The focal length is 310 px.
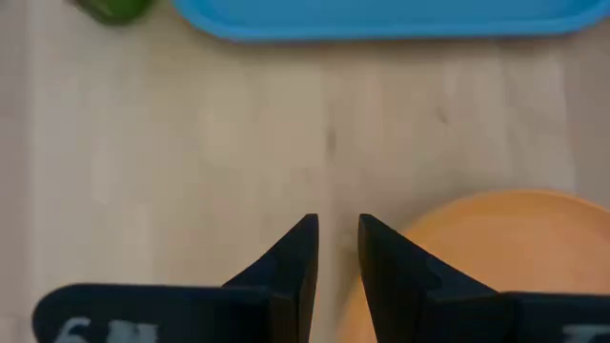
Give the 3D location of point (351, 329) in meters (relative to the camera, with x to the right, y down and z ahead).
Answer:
(0.031, 0.110, 0.218)

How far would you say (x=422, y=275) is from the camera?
6.3cm

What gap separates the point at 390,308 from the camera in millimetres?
74

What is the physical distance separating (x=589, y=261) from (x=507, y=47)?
0.172m

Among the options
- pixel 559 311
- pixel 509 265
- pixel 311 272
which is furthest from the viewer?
pixel 509 265

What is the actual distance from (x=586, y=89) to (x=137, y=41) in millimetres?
361

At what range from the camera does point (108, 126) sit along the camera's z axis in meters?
0.242

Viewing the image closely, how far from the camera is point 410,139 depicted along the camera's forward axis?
240 mm

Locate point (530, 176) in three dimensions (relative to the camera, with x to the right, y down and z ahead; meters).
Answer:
(0.173, 0.002, 0.237)

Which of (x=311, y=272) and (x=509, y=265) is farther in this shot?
(x=509, y=265)

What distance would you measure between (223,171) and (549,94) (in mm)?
264

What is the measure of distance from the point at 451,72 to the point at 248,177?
180mm

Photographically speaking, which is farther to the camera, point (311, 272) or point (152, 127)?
point (152, 127)

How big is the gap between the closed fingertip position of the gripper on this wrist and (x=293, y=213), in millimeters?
129

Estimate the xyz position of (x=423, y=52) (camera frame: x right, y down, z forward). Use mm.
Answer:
(93, -97, 245)

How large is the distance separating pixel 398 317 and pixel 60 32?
321mm

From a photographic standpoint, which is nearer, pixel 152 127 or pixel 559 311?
pixel 559 311

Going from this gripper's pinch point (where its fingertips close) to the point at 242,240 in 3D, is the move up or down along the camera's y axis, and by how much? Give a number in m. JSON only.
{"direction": "down", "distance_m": 0.031}

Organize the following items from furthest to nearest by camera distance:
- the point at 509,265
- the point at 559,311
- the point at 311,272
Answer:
the point at 509,265 → the point at 311,272 → the point at 559,311

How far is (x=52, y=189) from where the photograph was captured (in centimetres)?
23.9

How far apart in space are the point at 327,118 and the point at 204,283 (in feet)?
0.516

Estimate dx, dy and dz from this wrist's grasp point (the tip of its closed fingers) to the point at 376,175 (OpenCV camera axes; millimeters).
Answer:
(42, -18, 128)

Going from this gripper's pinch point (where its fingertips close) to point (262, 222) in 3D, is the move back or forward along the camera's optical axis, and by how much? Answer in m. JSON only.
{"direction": "forward", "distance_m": 0.126}

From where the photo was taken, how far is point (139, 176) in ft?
0.784

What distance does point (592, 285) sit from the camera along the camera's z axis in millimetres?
219

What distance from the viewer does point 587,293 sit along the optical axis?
21.9 centimetres

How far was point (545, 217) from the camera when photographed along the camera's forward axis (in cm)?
21.8
